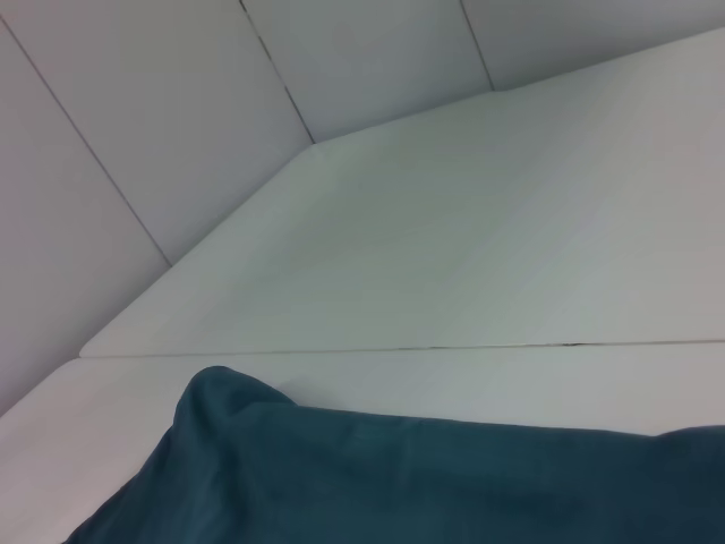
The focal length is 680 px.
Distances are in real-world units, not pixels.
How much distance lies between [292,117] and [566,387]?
93.9cm

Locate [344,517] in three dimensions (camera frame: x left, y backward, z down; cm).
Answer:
(1.4, -39.7, 13.9)

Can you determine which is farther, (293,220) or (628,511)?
(293,220)

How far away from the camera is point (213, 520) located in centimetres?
45.0

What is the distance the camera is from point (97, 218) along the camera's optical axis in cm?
98.4

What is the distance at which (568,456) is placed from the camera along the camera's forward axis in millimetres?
339

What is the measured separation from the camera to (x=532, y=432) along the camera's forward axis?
1.196ft

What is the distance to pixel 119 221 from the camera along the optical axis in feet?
3.31

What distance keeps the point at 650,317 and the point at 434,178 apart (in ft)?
1.41

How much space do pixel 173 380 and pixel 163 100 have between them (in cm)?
54.2

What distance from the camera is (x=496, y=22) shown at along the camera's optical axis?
0.95 metres

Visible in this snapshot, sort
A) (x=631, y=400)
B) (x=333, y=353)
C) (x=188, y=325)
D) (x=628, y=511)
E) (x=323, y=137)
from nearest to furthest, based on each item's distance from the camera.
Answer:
(x=628, y=511), (x=631, y=400), (x=333, y=353), (x=188, y=325), (x=323, y=137)

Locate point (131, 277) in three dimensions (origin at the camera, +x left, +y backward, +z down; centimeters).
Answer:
(35.0, -102.0, 0.3)

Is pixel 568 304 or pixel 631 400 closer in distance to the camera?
pixel 631 400

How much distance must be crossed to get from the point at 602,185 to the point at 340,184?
450mm

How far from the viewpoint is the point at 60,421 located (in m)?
0.75

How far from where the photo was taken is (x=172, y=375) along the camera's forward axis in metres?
0.71

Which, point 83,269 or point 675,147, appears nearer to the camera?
point 675,147

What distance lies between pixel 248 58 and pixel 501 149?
56.8 centimetres

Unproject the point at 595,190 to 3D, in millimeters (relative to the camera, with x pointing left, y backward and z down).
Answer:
(-202, -616, -75)

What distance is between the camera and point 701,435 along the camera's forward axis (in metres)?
0.32

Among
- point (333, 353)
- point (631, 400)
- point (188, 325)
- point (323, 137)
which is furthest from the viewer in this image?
point (323, 137)

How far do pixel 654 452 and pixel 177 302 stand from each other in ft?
2.26
